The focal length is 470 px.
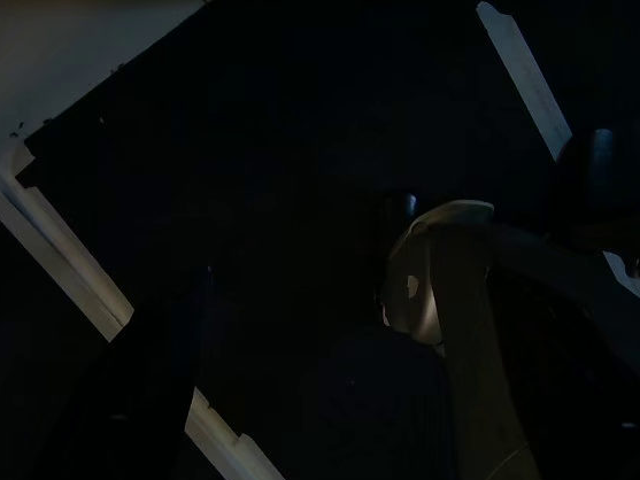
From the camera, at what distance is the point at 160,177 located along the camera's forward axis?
1.984 feet

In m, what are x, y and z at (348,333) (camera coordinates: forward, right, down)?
(0.638, 0.039, 0.128)

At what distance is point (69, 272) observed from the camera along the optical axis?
2.049ft

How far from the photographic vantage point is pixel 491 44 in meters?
0.567

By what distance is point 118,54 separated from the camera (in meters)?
0.573

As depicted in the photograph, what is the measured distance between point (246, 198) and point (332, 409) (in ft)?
1.054

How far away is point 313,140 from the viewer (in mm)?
597

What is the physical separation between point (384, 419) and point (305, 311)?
0.199 m

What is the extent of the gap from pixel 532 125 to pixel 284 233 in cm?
35.1

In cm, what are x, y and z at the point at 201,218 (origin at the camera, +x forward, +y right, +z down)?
(61.7, -15.8, -2.9)

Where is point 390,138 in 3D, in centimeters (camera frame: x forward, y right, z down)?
(59.5, 9.1, -13.2)

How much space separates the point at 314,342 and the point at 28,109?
48.1 centimetres

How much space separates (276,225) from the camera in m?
0.617

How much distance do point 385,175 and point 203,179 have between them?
238 millimetres

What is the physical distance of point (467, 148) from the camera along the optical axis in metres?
0.591

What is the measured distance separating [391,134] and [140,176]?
332mm

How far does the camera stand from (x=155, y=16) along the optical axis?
0.565 meters

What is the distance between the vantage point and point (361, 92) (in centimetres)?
58.5
